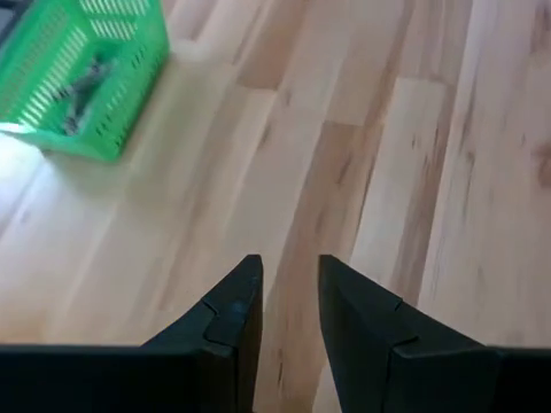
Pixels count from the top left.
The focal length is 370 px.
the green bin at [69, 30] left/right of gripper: left
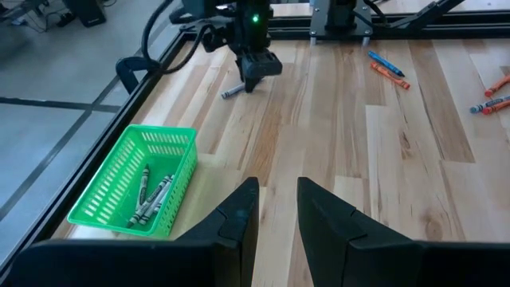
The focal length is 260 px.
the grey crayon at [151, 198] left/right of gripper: left
